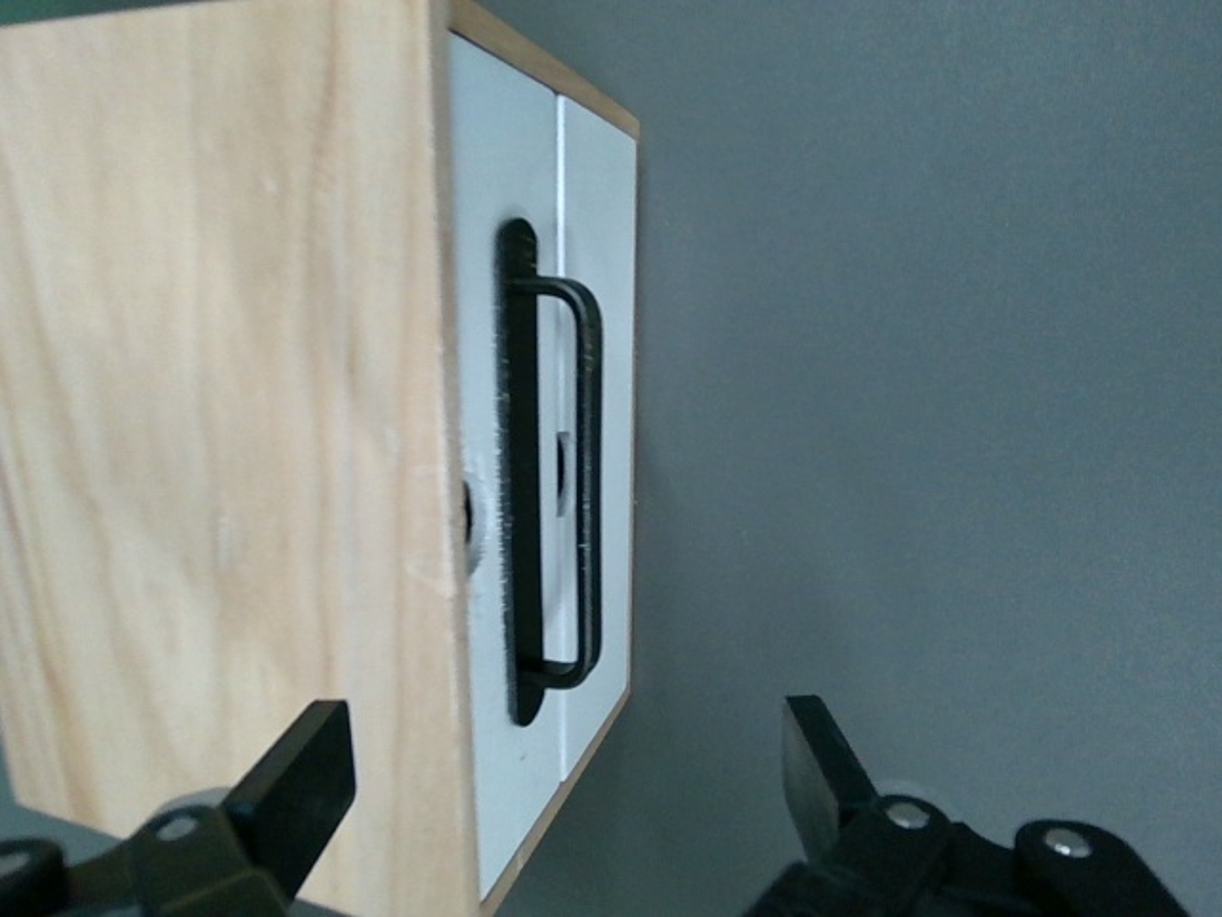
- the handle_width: 37 mm
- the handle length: 168 mm
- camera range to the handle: 311 mm
